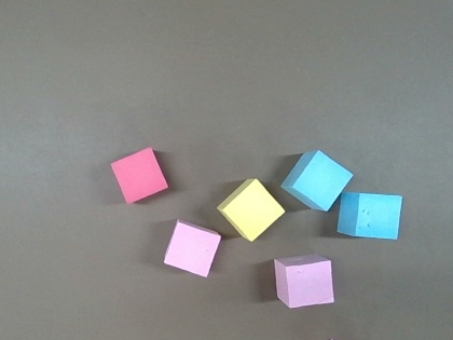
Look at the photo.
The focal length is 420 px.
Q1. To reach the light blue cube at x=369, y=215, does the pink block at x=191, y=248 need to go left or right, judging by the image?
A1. right

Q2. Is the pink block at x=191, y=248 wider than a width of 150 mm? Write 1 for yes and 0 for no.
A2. 0

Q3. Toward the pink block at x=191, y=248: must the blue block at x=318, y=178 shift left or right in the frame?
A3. left

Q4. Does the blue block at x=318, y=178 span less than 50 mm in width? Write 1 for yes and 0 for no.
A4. 0

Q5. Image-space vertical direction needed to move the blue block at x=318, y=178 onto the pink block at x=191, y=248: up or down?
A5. down

